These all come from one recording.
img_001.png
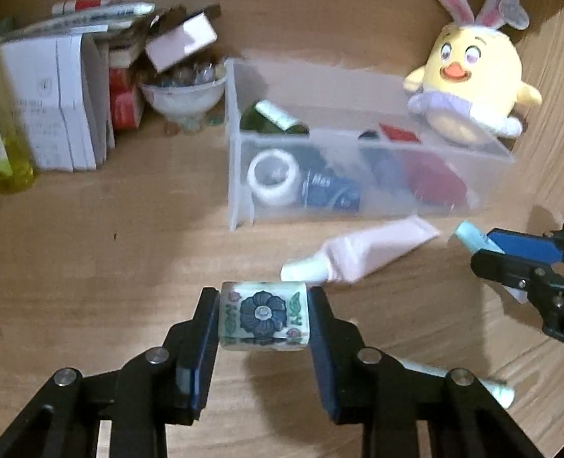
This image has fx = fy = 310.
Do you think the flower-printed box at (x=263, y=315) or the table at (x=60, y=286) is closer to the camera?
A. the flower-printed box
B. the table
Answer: A. the flower-printed box
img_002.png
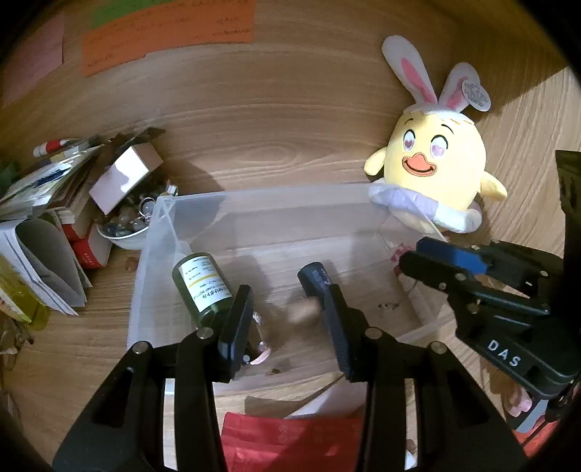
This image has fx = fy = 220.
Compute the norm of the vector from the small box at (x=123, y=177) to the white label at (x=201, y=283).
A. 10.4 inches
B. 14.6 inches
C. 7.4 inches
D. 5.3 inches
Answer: D. 5.3 inches
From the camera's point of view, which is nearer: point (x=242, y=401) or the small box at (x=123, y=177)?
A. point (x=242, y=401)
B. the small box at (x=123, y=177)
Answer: A. point (x=242, y=401)
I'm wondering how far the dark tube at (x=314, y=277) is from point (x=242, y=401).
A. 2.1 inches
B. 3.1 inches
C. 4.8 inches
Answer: C. 4.8 inches
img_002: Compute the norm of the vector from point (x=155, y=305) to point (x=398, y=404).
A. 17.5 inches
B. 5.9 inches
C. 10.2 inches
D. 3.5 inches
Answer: B. 5.9 inches
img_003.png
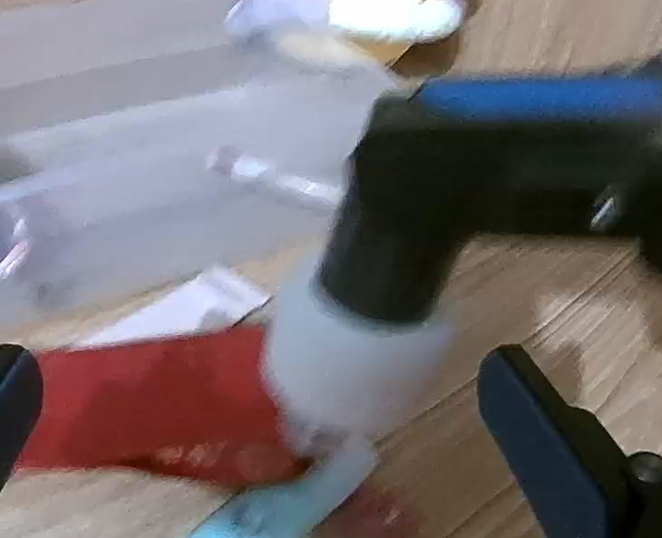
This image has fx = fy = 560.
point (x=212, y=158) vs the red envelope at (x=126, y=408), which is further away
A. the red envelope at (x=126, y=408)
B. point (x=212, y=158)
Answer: B. point (x=212, y=158)
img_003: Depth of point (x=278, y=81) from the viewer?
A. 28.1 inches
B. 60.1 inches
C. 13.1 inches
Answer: C. 13.1 inches
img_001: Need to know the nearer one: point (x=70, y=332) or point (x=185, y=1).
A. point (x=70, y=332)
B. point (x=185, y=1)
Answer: A. point (x=70, y=332)
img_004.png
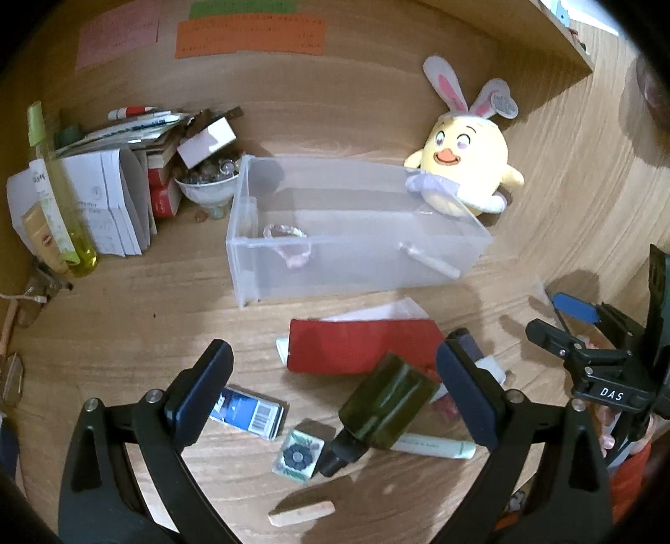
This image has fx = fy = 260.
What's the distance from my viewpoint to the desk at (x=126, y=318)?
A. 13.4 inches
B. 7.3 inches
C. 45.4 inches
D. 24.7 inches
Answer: B. 7.3 inches
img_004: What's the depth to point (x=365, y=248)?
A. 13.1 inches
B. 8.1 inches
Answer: B. 8.1 inches
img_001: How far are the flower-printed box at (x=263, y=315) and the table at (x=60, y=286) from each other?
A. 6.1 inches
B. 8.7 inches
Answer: A. 6.1 inches
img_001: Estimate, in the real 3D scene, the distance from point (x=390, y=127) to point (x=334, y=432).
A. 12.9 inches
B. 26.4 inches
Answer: A. 12.9 inches
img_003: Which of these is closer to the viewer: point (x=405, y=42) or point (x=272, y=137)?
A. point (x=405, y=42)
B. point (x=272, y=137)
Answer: B. point (x=272, y=137)
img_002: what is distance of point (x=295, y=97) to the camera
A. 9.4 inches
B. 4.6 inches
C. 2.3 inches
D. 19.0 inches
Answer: A. 9.4 inches
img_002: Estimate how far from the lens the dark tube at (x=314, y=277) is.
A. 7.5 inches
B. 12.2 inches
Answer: A. 7.5 inches
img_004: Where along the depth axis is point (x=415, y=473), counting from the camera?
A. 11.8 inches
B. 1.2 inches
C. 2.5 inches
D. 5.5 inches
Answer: D. 5.5 inches
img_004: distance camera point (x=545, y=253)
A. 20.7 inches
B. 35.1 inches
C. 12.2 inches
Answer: C. 12.2 inches
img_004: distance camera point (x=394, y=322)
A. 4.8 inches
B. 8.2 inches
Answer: B. 8.2 inches
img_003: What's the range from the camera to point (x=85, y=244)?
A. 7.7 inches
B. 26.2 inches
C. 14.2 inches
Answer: A. 7.7 inches
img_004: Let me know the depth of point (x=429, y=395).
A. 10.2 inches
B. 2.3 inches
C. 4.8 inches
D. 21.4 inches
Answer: C. 4.8 inches
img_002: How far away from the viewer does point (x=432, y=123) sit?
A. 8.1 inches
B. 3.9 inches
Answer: A. 8.1 inches
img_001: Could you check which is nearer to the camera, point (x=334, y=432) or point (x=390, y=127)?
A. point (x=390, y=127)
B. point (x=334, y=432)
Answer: B. point (x=334, y=432)
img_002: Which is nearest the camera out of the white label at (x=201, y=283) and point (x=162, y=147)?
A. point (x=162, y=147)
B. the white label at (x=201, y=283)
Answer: B. the white label at (x=201, y=283)
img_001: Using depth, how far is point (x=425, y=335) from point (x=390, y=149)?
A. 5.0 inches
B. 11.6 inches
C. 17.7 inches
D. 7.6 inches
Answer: A. 5.0 inches
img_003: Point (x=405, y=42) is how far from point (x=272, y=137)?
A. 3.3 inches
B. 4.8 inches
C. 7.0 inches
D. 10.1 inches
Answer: C. 7.0 inches
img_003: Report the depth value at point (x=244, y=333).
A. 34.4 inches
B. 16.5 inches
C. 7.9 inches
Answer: C. 7.9 inches
